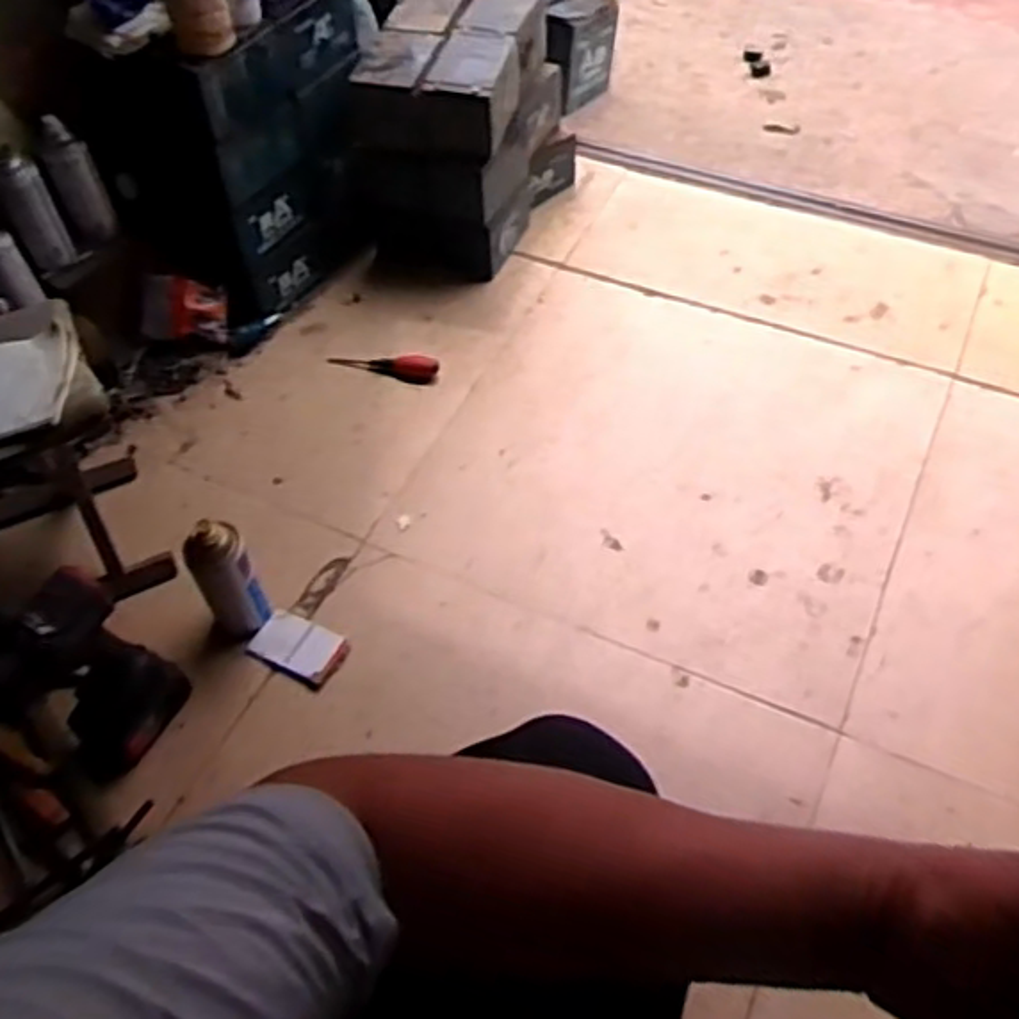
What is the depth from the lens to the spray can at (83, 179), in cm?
133.6
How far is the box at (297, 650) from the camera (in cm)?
116.5
